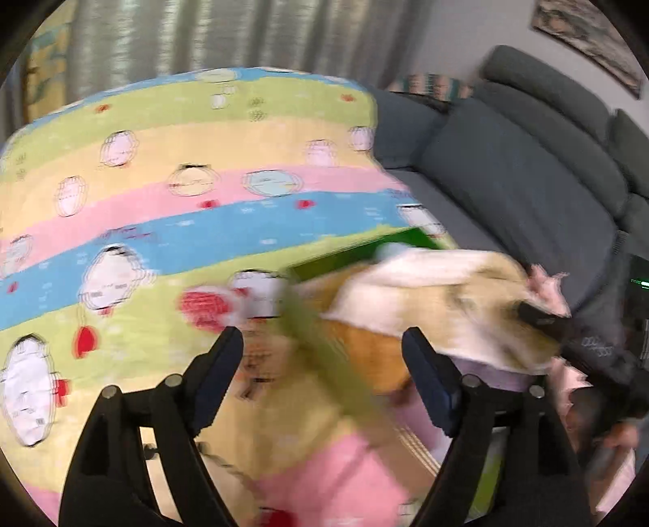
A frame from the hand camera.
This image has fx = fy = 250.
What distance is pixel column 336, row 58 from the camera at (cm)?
The camera is 76.9 centimetres from pixel column 336, row 58.
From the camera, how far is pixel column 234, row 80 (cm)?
Estimated at 39.9 centimetres.
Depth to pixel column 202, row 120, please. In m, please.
The camera is 0.380 metres from pixel column 202, row 120.
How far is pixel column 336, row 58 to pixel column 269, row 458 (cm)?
Approximately 119.8 centimetres.
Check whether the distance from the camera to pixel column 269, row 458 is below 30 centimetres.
yes
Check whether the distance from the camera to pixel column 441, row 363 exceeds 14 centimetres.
no
